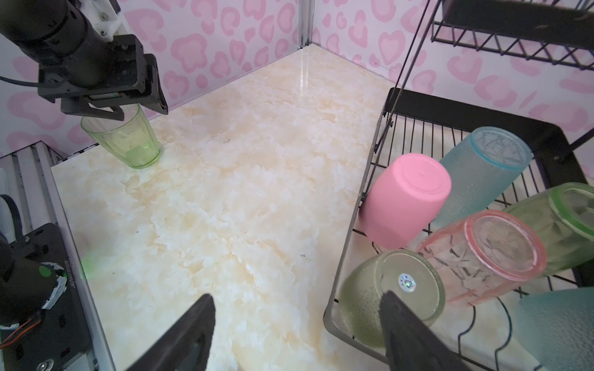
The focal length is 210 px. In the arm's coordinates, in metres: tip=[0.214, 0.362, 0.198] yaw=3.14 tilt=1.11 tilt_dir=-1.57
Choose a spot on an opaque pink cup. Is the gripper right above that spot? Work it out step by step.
Opaque pink cup: at (409, 192)
Where the gripper would land: (296, 334)
Error right in the image: about 0.111 m
Error up in the image: about 0.102 m
Image right, in the arm's axes = (cos(yaw), sin(yaw)) = (cos(3.14), sin(3.14)) = (-1.000, 0.002)
Image up, in the arm's axes = (-sin(yaw), cos(yaw)) = (-0.002, -1.000)
Move = error right * image right + error up * image up = 0.111 * (-1.000, 0.002) + 0.102 * (-0.002, -1.000) = (-0.111, -0.102) m
Goal = tip + move = (0.214, 0.362) + (-0.111, -0.102) = (0.103, 0.260) m
Distance to move = sqrt((-0.111)^2 + (-0.102)^2) = 0.151 m
Lined up (within 0.02 m)? 0.151 >= 0.02, so no
